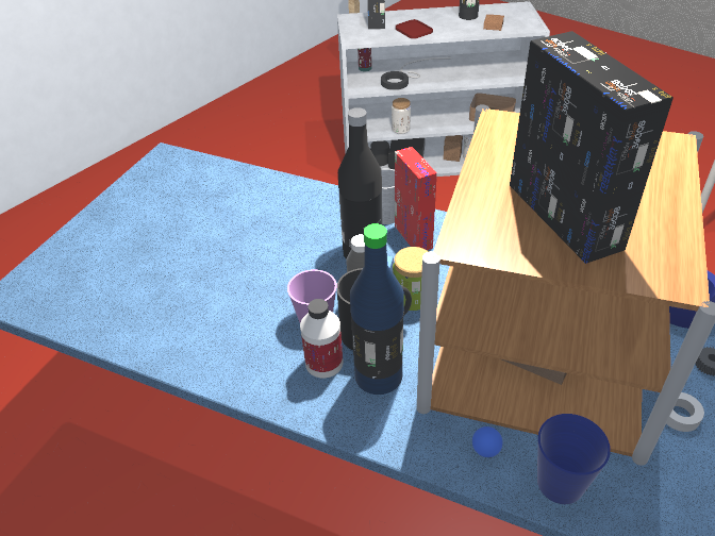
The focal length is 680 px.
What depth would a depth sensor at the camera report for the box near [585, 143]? 73.5cm.
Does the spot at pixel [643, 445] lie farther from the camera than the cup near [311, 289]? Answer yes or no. No.
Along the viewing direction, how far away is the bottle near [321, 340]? 102.0cm.
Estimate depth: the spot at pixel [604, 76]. 70.9cm.
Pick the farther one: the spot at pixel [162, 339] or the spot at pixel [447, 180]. The spot at pixel [447, 180].
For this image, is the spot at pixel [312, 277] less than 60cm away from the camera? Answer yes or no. No.
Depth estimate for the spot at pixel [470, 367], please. 107.6cm.
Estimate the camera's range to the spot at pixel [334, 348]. 104.5cm.
